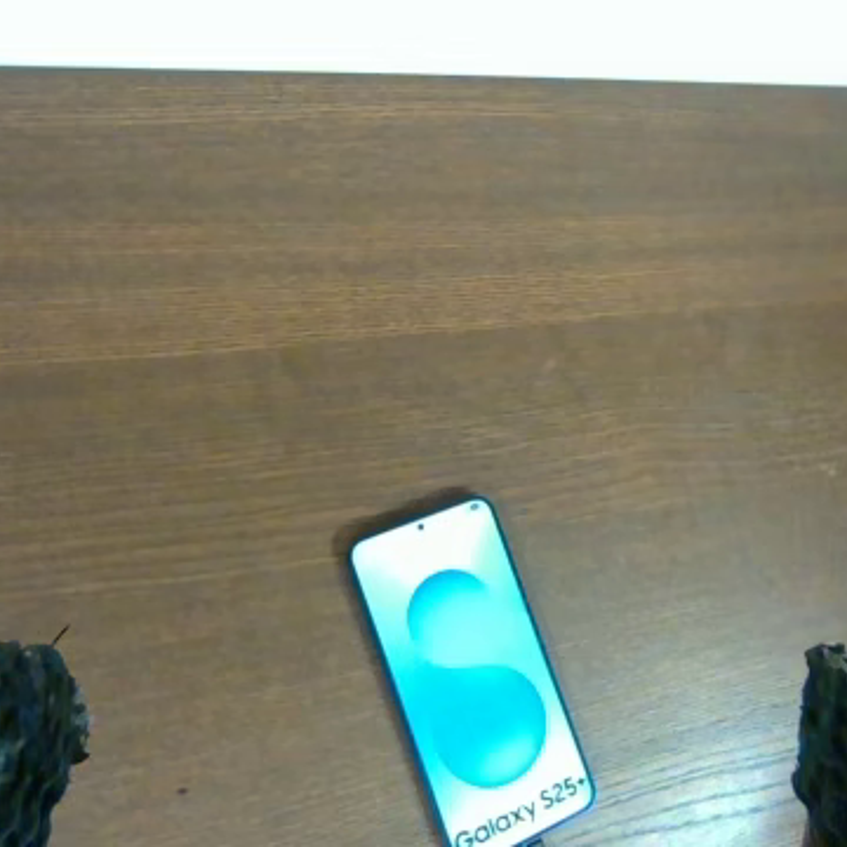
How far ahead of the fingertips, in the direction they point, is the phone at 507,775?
Along where the gripper points, the separation between its tips and the phone at 507,775 is 175 mm.
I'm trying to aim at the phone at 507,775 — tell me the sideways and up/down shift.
To face the phone at 507,775 head-on, the hand should translate 25 mm to the right and 229 mm down.
